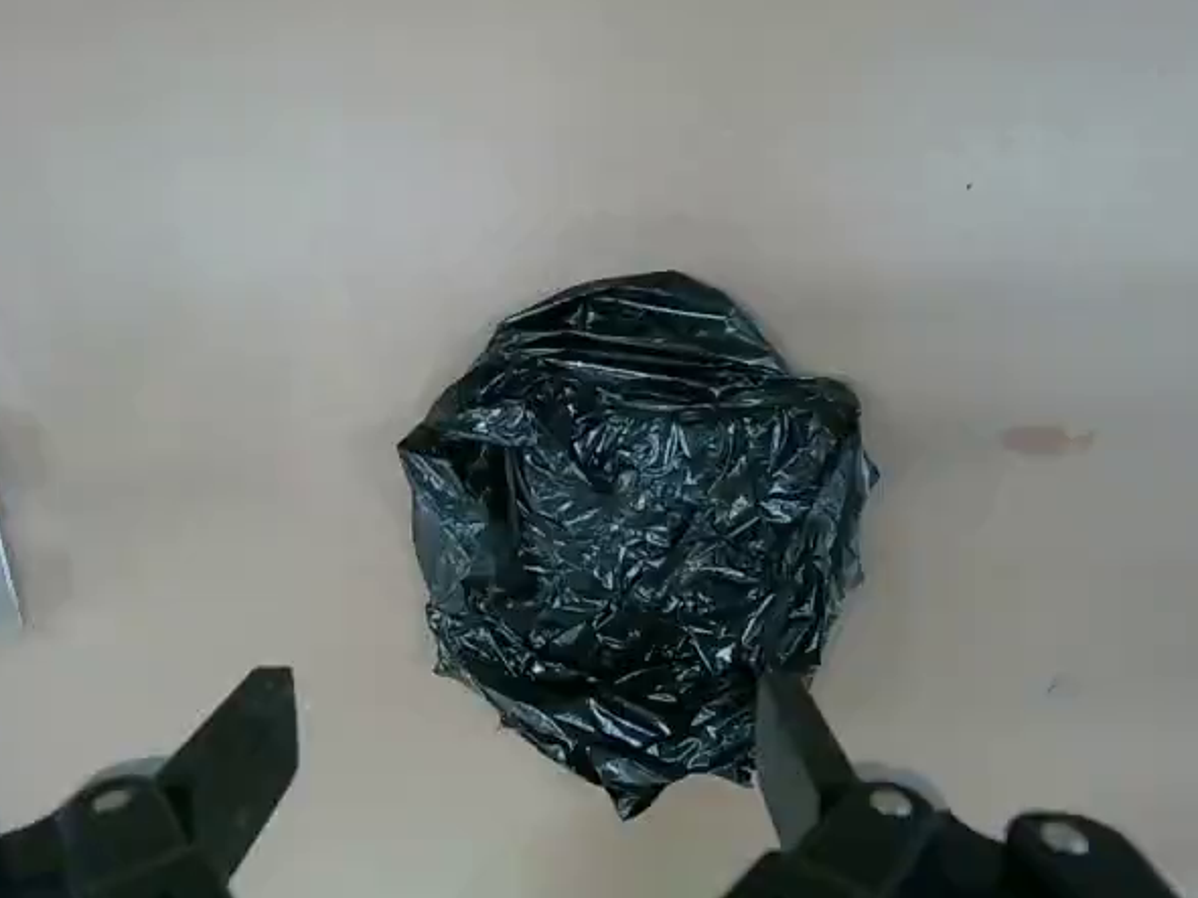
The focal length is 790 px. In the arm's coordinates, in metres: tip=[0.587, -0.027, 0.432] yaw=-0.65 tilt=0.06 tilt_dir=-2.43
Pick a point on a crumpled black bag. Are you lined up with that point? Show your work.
Crumpled black bag: pixel (641, 519)
Spot straight below the gripper: (578, 392)
Offset right in the picture ≈ 0.047 m
Offset up in the picture ≈ -0.101 m
Picture right, in the arm's axes = (cos(yaw), sin(yaw)) = (cos(-0.65), sin(-0.65)) = (0.796, -0.605)
Picture up, in the arm's axes = (-sin(yaw), cos(yaw)) = (0.605, 0.796)
Move = offset right * picture right + offset up * picture up = 0.047 * (0.796, -0.605) + (-0.101) * (0.605, 0.796) = (-0.024, -0.109) m
Goal = tip + move = (0.587, -0.027) + (-0.024, -0.109) = (0.563, -0.136) m
Distance to move = sqrt((-0.024)^2 + (-0.109)^2) = 0.112 m
Lined up (within 0.02 m)? 0.112 >= 0.02, so no
